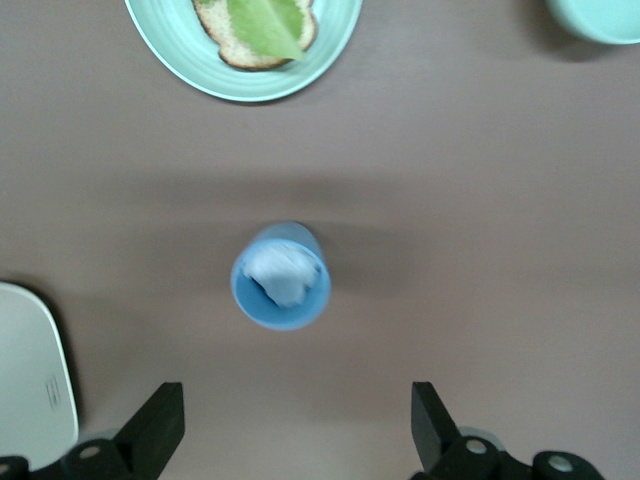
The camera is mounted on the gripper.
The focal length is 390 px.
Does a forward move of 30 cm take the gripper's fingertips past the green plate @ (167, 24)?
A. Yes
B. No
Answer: A
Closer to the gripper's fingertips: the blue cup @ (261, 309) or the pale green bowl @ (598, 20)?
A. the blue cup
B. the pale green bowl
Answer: A
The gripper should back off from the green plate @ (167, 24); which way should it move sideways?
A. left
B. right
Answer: B
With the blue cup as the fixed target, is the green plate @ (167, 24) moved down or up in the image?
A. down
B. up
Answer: A
